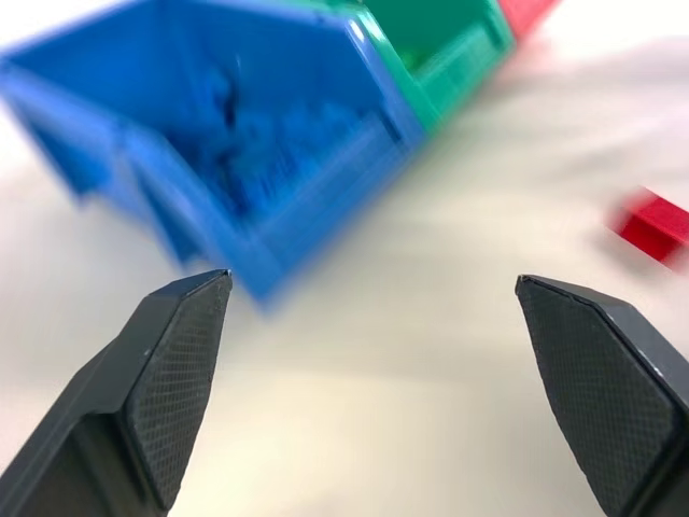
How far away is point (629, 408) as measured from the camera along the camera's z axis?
64mm

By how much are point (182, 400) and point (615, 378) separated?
7.1 centimetres

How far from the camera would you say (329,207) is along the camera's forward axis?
18.3 centimetres

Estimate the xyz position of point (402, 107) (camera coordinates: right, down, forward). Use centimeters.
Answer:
(2.9, -7.5, 20.8)

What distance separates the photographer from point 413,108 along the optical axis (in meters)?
0.215

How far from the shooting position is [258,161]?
0.837 ft

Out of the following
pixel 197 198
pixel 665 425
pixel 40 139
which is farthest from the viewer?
pixel 40 139

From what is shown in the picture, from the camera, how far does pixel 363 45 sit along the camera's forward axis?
19.3 cm

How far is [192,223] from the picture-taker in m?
0.148

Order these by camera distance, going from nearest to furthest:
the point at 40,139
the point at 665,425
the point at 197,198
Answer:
the point at 665,425 < the point at 197,198 < the point at 40,139

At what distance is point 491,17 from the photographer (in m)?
0.259

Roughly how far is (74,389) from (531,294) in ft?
0.291

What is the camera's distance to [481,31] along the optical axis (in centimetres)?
26.3

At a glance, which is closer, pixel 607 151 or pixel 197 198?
pixel 197 198

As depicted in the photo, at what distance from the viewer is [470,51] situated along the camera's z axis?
256mm

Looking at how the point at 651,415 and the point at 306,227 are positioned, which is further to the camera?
the point at 306,227

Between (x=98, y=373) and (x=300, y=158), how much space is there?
19.0 cm

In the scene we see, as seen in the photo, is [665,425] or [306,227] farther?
[306,227]

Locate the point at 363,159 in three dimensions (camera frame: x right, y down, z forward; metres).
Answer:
(0.009, -0.047, 0.198)

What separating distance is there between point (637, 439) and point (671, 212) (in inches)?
7.27

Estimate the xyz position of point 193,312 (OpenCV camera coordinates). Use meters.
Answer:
(-0.027, 0.010, 0.077)

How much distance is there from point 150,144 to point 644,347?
0.160 metres

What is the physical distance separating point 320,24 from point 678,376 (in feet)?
0.651
